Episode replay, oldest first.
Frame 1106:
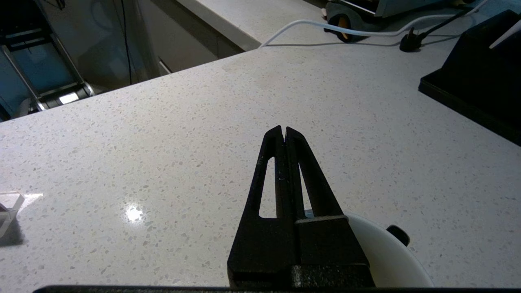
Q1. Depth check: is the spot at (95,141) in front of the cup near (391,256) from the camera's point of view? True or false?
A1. False

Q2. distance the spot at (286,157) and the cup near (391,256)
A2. Approximately 81 mm

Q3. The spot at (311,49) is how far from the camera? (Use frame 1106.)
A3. Approximately 472 mm

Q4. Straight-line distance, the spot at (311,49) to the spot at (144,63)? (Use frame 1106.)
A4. Approximately 1284 mm

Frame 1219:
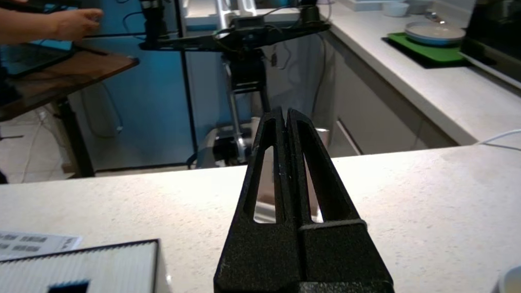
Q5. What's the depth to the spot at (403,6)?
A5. Approximately 1499 mm

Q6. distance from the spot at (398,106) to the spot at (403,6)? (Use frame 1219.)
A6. Approximately 746 mm

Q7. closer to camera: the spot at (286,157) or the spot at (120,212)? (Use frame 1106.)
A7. The spot at (286,157)

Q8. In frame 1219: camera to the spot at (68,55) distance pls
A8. Approximately 1192 mm

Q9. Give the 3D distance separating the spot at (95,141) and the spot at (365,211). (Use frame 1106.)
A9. Approximately 297 mm

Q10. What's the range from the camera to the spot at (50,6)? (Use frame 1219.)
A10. Approximately 1195 mm

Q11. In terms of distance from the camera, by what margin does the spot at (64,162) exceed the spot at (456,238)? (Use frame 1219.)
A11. Approximately 1405 mm

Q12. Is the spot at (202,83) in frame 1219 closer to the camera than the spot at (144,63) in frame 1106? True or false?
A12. False

